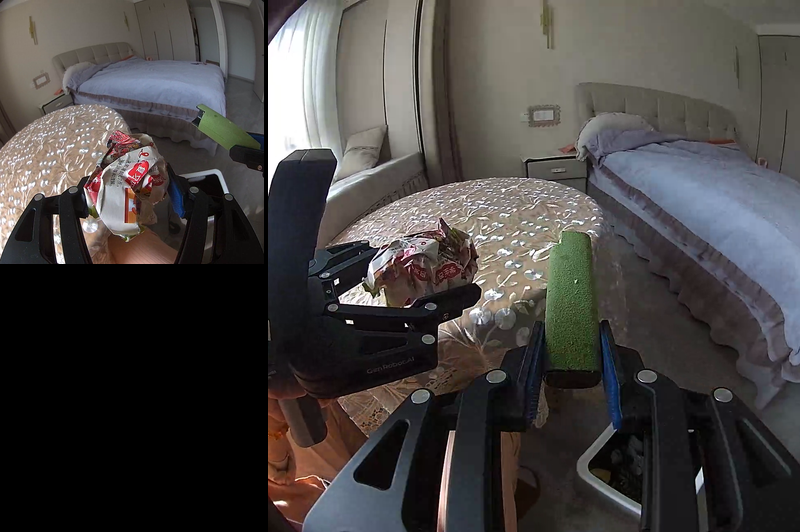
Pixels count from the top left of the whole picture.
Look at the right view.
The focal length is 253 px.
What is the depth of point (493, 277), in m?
0.320
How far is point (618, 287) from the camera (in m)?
0.539
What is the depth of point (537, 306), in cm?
29.2
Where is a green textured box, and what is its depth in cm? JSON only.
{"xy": [572, 303], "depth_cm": 11.6}
